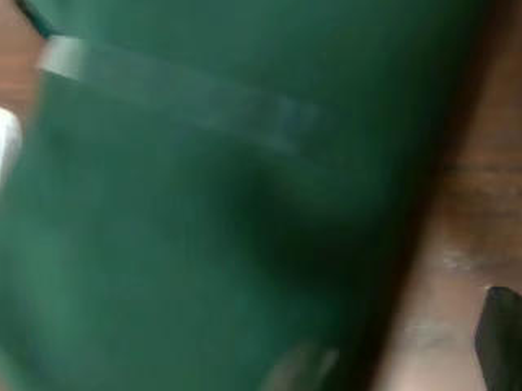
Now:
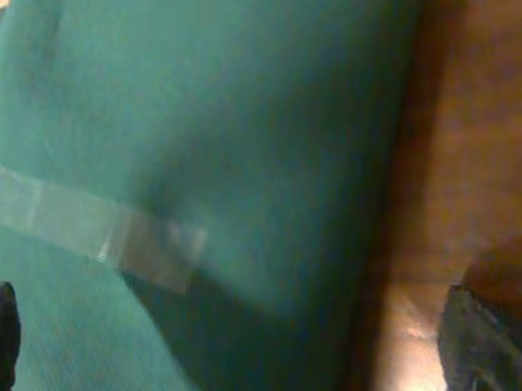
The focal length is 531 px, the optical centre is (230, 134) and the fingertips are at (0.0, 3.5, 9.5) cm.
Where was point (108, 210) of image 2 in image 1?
[221, 90]
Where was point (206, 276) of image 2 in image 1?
[307, 146]
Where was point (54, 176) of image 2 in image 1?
[166, 58]
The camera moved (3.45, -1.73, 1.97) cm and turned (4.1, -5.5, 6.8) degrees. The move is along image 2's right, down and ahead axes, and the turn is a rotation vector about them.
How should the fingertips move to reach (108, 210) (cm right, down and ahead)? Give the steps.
Match in image 1: (221, 90)
Lens distortion: small
Corrected for the turn = (221, 90) rotated by (-4.1, 5.5, -6.8) degrees = (269, 126)
Parallax in x = 269 - 108 = 161 px
Pixels from centre = 269 - 230 = 39 px
Depth = (focal length * move right - pixels from centre * move ahead) / parallax = (531 * 3.45 - 39 * 1.97) / 161 = (1831.95 - 76.83) / 161 = 1755.12 / 161 = 10.9 cm
Right of the camera = (x - centre x) * depth / focal length = (108 - 230) * 10.9 / 531 = -2.5 cm
Down from the camera = (y - centre y) * depth / focal length = (210 - 134) * 10.9 / 531 = 1.6 cm
From the fingertips = (right, down, depth) - fingertips = (-2.5, 1.6, 10.9) - (0.0, 3.5, 9.5) = (-2.5, -1.9, 1.4) cm
If I closed now, would that point be between the fingertips? no
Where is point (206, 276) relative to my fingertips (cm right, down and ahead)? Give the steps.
Match in image 1: (307, 146)
Lens distortion: small
Corrected for the turn = (307, 146) rotated by (-4.1, 5.5, -6.8) degrees = (363, 172)
Parallax in x = 363 - 206 = 157 px
Pixels from centre = 363 - 230 = 133 px
Depth = (focal length * move right - pixels from centre * move ahead) / parallax = (531 * 3.45 - 133 * 1.97) / 157 = (1831.95 - 262.01) / 157 = 1569.94 / 157 = 10.0 cm
Right of the camera = (x - centre x) * depth / focal length = (206 - 230) * 10.0 / 531 = -0.5 cm
Down from the camera = (y - centre y) * depth / focal length = (276 - 134) * 10.0 / 531 = 2.7 cm
From the fingertips = (right, down, depth) - fingertips = (-0.5, 2.7, 10.0) - (0.0, 3.5, 9.5) = (-0.5, -0.8, 0.5) cm
If I closed now, would that point be between the fingertips? maybe
